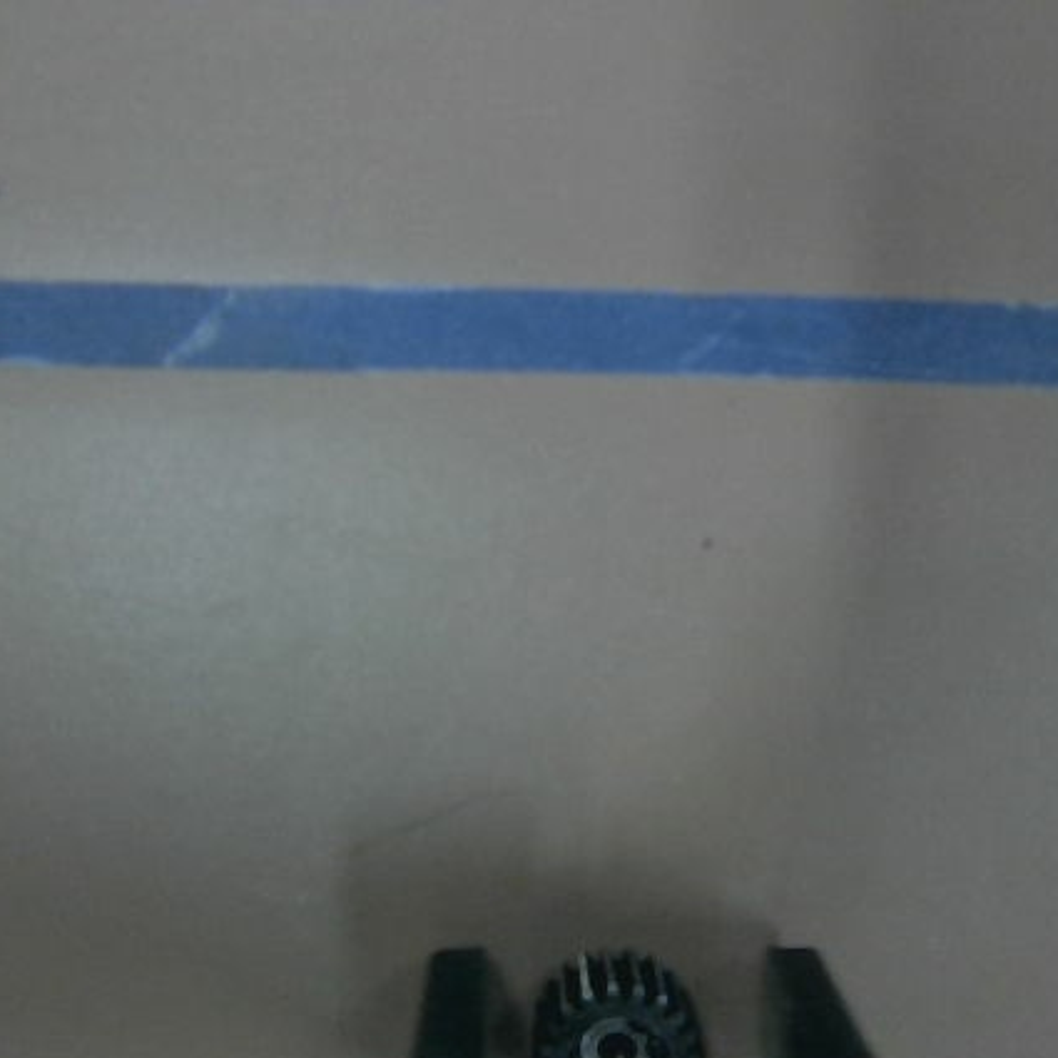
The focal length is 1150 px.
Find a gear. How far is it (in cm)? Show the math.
Location: (618, 1044)
Opposite edges: (533, 1044), (703, 1044)
Size in the image = 703 - 533 = 170 px
Actual size ≈ 2.2 cm
Distance from the camera = focal length * actual size / size in the image = 1150 * 2.2 / 170 = 14.9 cm
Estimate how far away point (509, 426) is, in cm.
14.3
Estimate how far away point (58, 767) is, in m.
0.149
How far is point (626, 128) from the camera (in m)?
0.138
